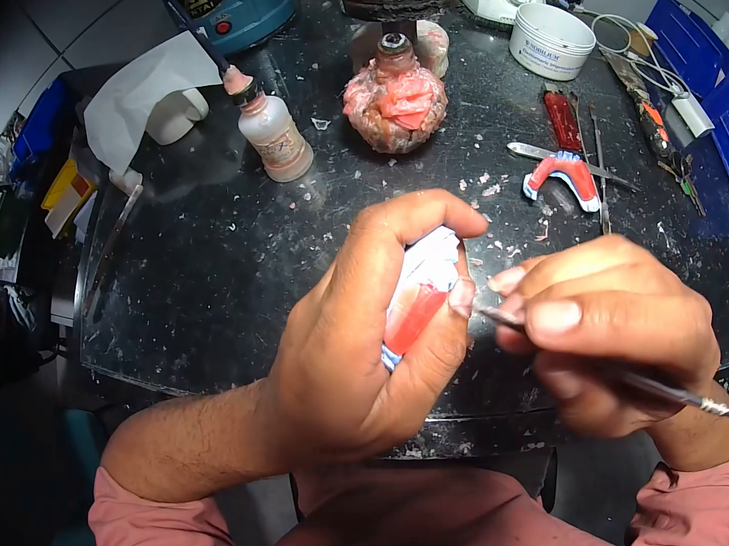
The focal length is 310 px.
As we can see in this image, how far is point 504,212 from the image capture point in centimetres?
22.9

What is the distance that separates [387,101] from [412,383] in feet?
0.57

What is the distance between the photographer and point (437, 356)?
0.10m

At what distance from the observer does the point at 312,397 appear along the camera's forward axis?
103mm

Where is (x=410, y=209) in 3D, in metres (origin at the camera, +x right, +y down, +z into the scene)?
(0.015, -0.021, 0.100)

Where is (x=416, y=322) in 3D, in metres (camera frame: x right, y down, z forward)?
(0.017, 0.017, 0.105)

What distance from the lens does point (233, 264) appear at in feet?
0.82

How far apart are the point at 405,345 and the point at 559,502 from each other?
1249 millimetres

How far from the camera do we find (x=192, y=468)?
151 millimetres

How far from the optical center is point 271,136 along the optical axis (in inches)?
8.07

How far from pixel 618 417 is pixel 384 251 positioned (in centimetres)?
10.3

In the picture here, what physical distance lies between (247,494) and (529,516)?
3.464ft

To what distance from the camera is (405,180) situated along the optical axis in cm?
24.6

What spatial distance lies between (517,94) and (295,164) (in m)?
0.23

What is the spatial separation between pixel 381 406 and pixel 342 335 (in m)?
0.04

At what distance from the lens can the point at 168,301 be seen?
0.828ft

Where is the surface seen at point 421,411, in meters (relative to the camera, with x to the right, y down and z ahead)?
(0.021, 0.052, 0.108)

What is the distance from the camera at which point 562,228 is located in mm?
219
